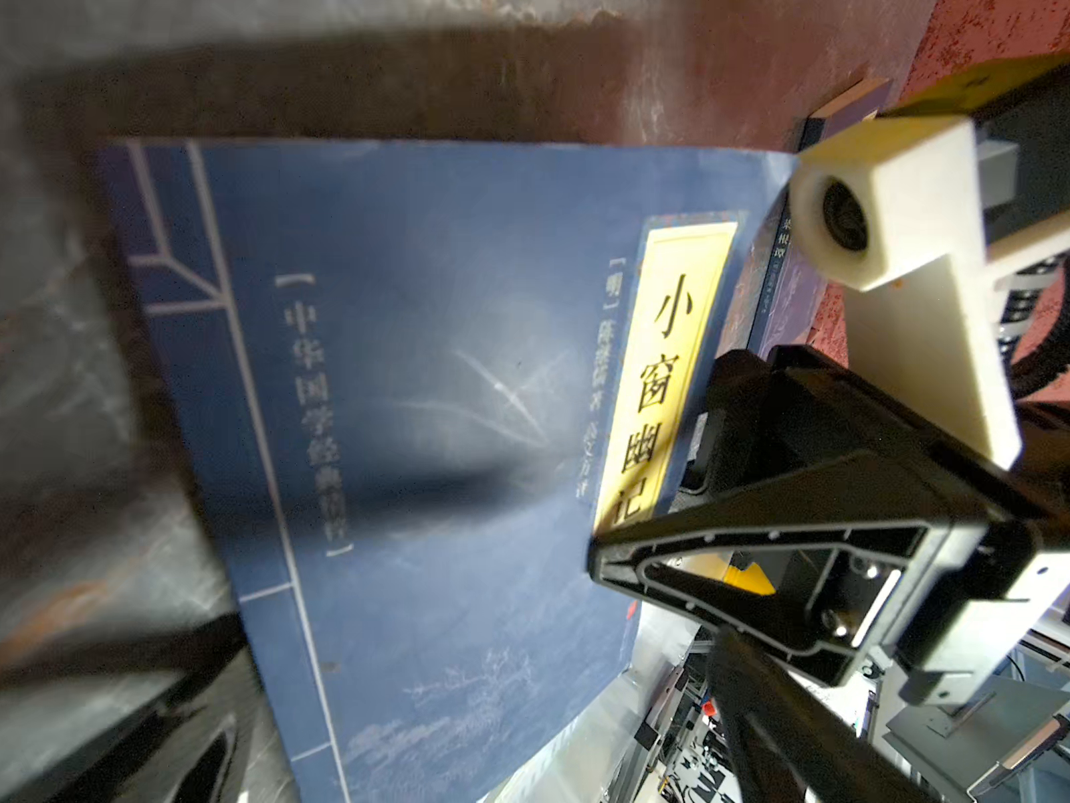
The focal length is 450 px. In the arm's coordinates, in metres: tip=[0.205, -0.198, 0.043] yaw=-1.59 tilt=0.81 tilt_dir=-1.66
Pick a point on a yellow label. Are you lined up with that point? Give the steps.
Yellow label: pixel (686, 252)
Spot straight below the gripper: (423, 602)
Offset right in the picture ≈ 0.068 m
Offset up in the picture ≈ 0.067 m
Picture right, in the arm's axes = (cos(yaw), sin(yaw)) = (cos(-1.59), sin(-1.59)) = (-0.019, -1.000)
Picture up, in the arm's axes = (-sin(yaw), cos(yaw)) = (1.000, -0.019)
Move = offset right * picture right + offset up * picture up = 0.068 * (-0.019, -1.000) + 0.067 * (1.000, -0.019) = (0.066, -0.069) m
Goal = tip + move = (0.205, -0.198) + (0.066, -0.069) = (0.271, -0.267) m
Length of the move = sqrt(0.066^2 + (-0.069)^2) = 0.095 m
Lined up (within 0.02 m)? 0.095 >= 0.02, so no
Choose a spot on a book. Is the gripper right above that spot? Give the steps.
Book: pixel (436, 322)
Spot straight below the gripper: (423, 602)
Offset right in the picture ≈ 0.008 m
Offset up in the picture ≈ 0.062 m
Picture right, in the arm's axes = (cos(yaw), sin(yaw)) = (cos(-1.59), sin(-1.59)) = (-0.019, -1.000)
Picture up, in the arm's axes = (-sin(yaw), cos(yaw)) = (1.000, -0.019)
Move = offset right * picture right + offset up * picture up = 0.008 * (-0.019, -1.000) + 0.062 * (1.000, -0.019) = (0.062, -0.009) m
Goal = tip + move = (0.205, -0.198) + (0.062, -0.009) = (0.267, -0.207) m
Length of the move = sqrt(0.062^2 + (-0.009)^2) = 0.063 m
Lined up (within 0.02 m)? 0.063 >= 0.02, so no
